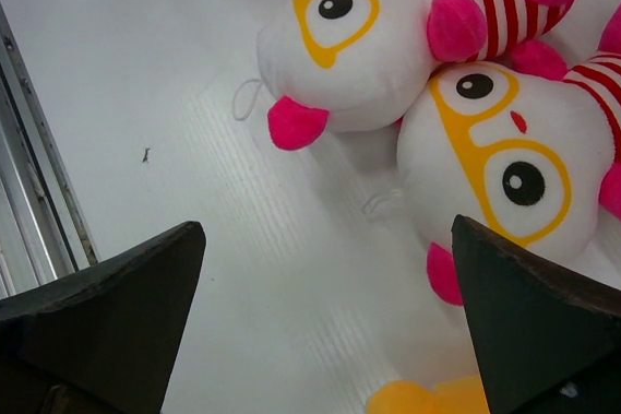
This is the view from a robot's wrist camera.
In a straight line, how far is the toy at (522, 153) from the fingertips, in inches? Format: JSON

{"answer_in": 4.6}

